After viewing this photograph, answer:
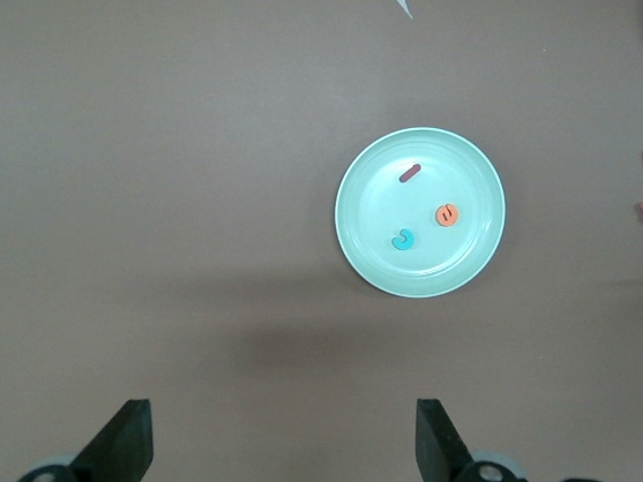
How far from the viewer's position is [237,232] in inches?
21.19

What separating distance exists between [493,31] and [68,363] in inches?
25.74

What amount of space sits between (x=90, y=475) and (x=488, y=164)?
19.30 inches

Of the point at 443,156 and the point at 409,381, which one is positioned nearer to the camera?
the point at 443,156

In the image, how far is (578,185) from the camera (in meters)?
0.543

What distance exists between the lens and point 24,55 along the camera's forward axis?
50.5 centimetres

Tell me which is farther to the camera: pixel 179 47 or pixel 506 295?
pixel 506 295

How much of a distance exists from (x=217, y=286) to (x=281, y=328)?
3.68 inches

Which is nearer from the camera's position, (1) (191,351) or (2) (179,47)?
(2) (179,47)

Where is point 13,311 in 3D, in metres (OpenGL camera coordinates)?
(-0.383, -0.088, -0.544)

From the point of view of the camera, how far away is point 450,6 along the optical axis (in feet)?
1.677

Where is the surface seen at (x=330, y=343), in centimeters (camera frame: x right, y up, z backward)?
(1.1, -12.7, -55.9)

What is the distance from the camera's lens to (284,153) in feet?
1.732

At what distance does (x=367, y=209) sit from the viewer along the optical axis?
533 millimetres

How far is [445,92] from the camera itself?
1.719ft

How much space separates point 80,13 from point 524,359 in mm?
677

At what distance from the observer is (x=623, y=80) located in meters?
0.528

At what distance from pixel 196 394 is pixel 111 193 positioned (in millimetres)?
272

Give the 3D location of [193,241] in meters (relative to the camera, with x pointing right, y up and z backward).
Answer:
(-0.155, -0.001, -0.538)

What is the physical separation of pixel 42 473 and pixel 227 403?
491 mm

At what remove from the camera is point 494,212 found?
52.4 centimetres
